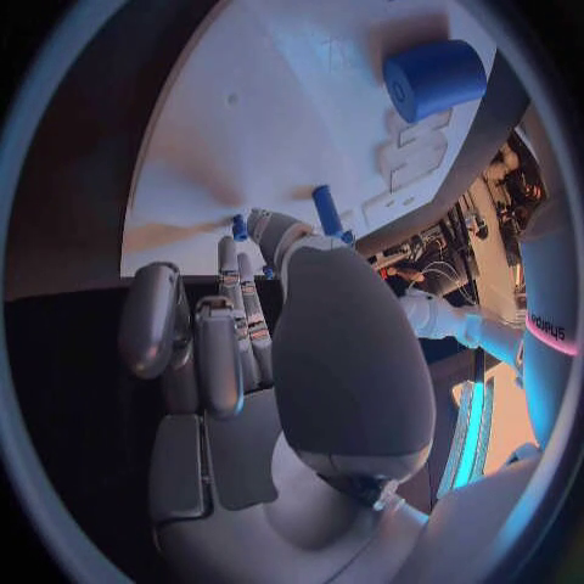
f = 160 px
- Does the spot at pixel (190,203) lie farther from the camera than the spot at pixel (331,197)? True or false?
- False.
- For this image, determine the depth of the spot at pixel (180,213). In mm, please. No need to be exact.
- Roughly 105 millimeters.
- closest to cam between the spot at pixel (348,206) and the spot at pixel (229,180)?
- The spot at pixel (229,180).
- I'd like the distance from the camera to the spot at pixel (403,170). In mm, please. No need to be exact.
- Roughly 117 millimeters.
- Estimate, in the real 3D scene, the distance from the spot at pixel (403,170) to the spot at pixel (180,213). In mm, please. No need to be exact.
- Roughly 198 millimeters.
